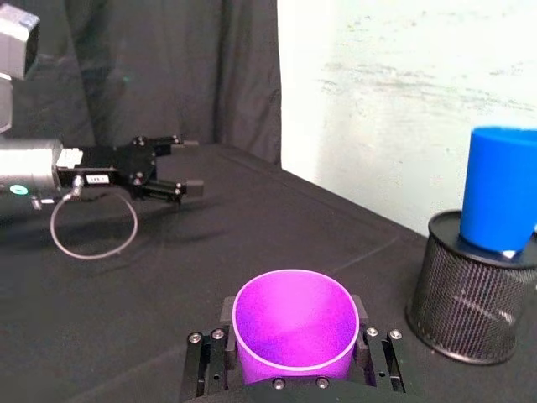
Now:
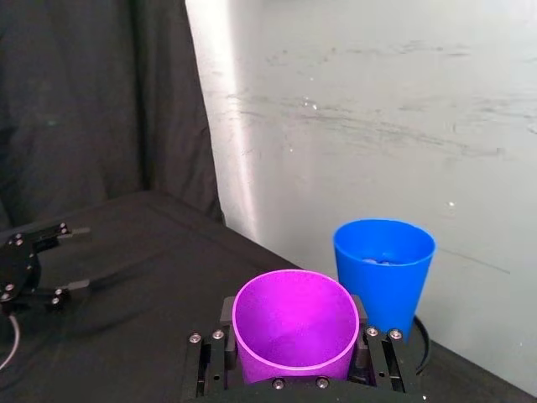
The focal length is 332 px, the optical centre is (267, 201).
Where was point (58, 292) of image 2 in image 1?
[178, 185]
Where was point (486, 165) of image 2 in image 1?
out of view
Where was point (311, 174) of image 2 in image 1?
[379, 142]
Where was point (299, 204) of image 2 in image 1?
[360, 173]
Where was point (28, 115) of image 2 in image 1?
[125, 56]
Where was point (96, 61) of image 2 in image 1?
[189, 12]
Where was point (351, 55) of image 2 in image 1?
[444, 18]
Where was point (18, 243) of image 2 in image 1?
[141, 144]
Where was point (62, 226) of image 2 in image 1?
[174, 137]
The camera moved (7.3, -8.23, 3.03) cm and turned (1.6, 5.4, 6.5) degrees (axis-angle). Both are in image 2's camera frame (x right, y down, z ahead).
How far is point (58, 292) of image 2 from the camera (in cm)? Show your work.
In image 1: (178, 185)
Lens distortion: small
With the camera's turn undone = (178, 185) rotated by (-1.6, -5.4, -6.5) degrees = (143, 206)
Parallax in y = 206 − 292 = -86 px
Pixels from centre = 206 − 201 = 5 px
Depth = (focal length × move down − pixels from centre × move ahead) ÷ parallax = (332 × (-8.23) − 5 × 3.03) ÷ (-86) = (-2732.36 − 15.15) ÷ (-86) = -2747.51 ÷ (-86) = 31.9 cm
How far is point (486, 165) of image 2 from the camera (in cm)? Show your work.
In image 1: out of view, so can't triangulate
Estimated depth ≈ 50.3 cm
